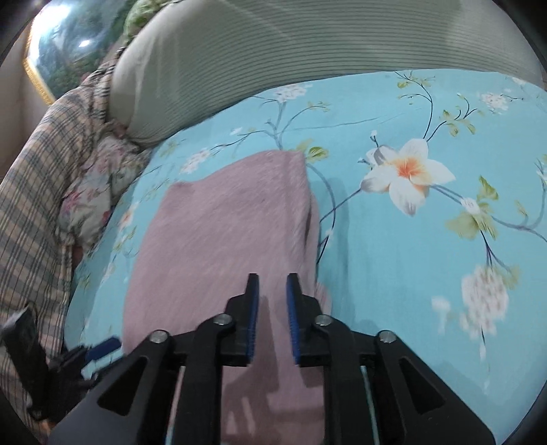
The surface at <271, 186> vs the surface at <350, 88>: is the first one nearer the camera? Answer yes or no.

yes

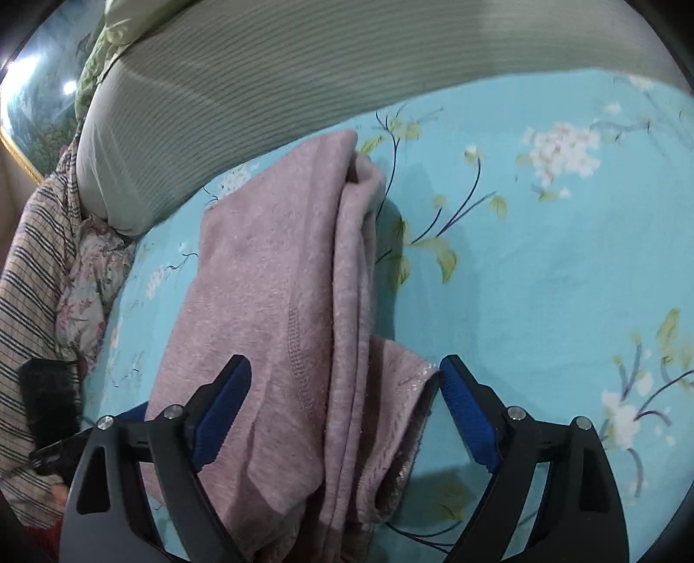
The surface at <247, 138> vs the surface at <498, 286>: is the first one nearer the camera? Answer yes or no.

no

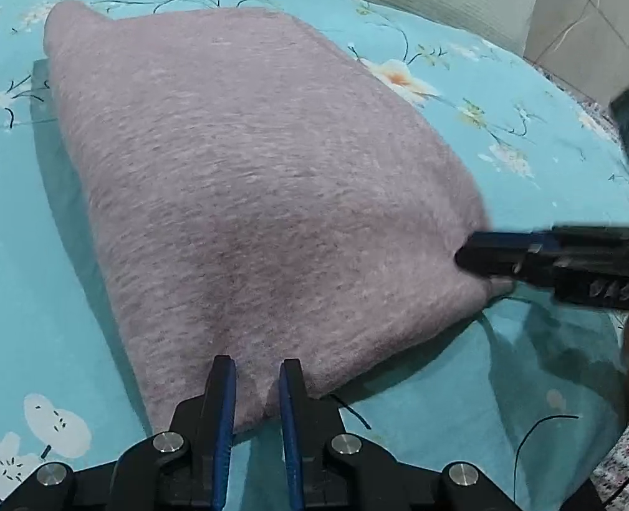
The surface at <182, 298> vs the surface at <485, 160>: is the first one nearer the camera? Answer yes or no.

yes

